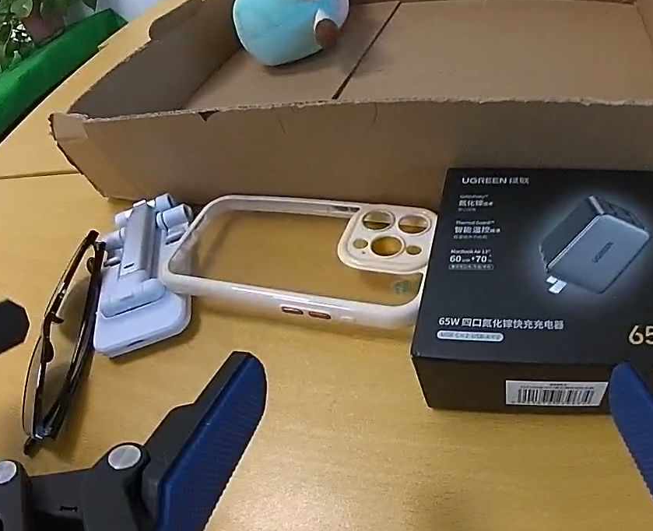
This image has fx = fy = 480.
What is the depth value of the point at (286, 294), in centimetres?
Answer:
Its depth is about 22.1 centimetres.
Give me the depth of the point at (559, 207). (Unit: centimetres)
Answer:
Roughly 17.7 centimetres.
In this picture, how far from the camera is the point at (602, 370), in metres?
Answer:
I'd estimate 0.134 metres.
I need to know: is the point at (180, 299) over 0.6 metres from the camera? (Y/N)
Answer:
N.
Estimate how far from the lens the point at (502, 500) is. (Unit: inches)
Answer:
It's 6.0 inches away.
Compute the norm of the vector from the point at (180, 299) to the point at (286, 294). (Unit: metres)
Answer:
Approximately 0.068 metres.
